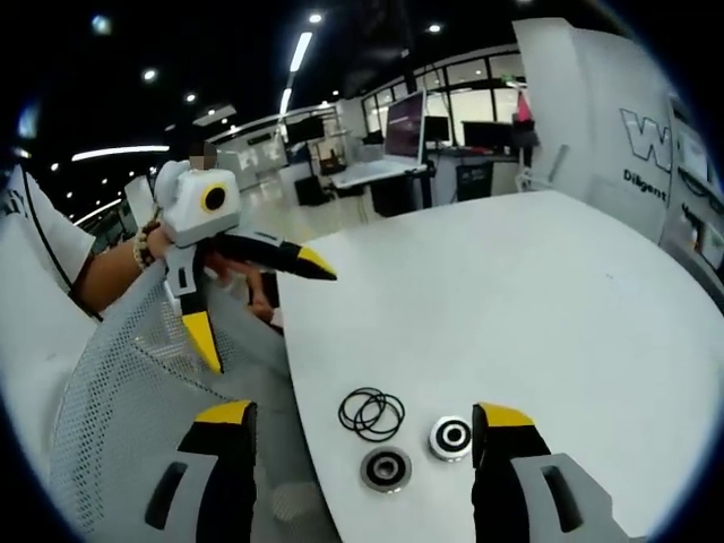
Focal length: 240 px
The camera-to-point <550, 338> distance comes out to 24 centimetres.
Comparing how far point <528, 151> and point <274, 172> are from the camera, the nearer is point <528, 151>.
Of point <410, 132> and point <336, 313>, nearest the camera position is point <336, 313>.
